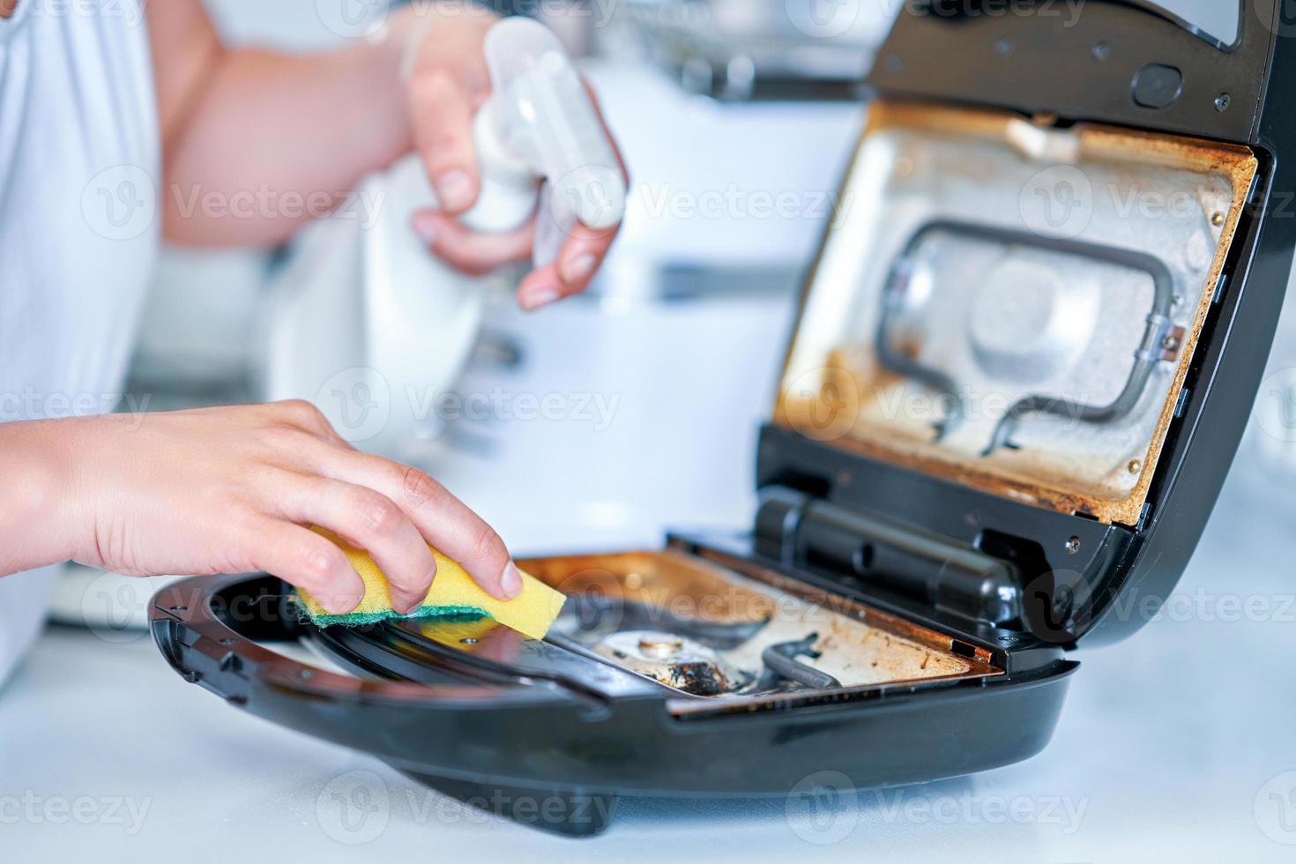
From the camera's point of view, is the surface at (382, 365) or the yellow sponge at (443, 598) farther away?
The surface at (382, 365).
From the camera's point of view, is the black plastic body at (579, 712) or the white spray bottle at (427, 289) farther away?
The white spray bottle.
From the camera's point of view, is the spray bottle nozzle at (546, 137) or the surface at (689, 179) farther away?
The surface at (689, 179).
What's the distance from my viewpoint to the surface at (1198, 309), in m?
0.624 m.
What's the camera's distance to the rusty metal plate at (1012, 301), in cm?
68.9 cm.
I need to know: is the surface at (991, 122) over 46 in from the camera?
No.
